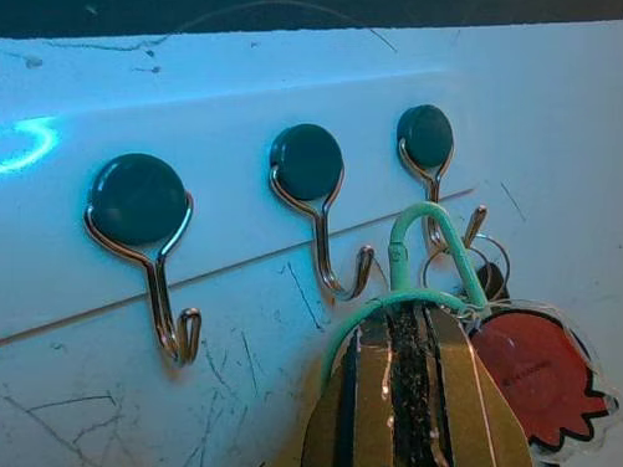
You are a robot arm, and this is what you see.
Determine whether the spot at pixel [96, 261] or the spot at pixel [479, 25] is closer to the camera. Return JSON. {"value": "spot at pixel [96, 261]"}
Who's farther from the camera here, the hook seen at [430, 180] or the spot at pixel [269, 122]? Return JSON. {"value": "hook seen at [430, 180]"}
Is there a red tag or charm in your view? Yes, a red charm with a dark jagged edge is on the right.
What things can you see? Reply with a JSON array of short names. ["metal hooks with dark round bases", "light green carabiner", "metal ring", "red charm with a dark jagged edge", "scuffed white surface", "yellow and black gripper"]
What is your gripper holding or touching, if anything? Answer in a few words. A light green carabiner, it appears.
